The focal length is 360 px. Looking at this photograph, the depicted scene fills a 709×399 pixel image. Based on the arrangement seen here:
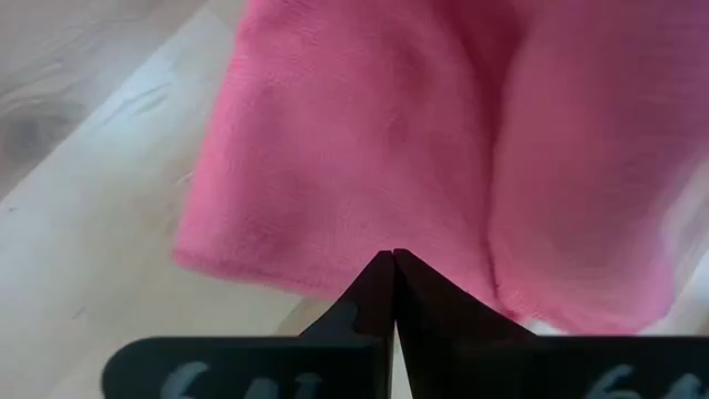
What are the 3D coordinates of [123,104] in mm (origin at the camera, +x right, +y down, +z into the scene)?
(-69, -29, 105)

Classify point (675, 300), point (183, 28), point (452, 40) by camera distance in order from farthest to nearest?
1. point (675, 300)
2. point (452, 40)
3. point (183, 28)

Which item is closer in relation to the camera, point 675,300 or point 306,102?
point 306,102

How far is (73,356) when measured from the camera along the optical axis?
0.350 ft

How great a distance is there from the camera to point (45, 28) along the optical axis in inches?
3.82

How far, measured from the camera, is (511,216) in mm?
145

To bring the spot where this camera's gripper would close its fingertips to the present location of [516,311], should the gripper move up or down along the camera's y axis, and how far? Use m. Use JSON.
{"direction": "down", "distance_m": 0.026}

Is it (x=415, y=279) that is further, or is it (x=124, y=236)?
(x=124, y=236)

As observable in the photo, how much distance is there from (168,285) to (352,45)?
0.10m

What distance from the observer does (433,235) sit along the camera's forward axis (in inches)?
5.39

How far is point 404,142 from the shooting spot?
0.13 m

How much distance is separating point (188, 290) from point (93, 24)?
0.08 metres

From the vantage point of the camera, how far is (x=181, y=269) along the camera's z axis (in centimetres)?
11.4

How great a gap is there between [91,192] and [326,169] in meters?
0.07

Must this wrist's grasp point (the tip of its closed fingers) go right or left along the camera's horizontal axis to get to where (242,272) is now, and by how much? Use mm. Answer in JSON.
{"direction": "left", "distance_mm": 48}

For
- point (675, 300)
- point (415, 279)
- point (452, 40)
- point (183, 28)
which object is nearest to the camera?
point (415, 279)

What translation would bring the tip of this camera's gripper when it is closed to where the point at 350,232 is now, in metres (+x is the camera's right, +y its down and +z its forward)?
(-0.013, -0.009, 0.019)

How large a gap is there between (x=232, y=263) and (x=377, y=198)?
54 mm

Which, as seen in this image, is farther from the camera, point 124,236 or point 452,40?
point 452,40

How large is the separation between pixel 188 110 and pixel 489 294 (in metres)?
0.13

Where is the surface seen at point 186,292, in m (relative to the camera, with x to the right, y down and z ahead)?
(-0.055, 0.029, 0.115)

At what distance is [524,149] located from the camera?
0.14m

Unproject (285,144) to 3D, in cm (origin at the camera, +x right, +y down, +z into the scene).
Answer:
(-2.4, -1.9, 11.9)

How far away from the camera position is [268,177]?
11.8 cm

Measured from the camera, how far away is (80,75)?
10.1 cm

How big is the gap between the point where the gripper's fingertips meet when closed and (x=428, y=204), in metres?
0.04
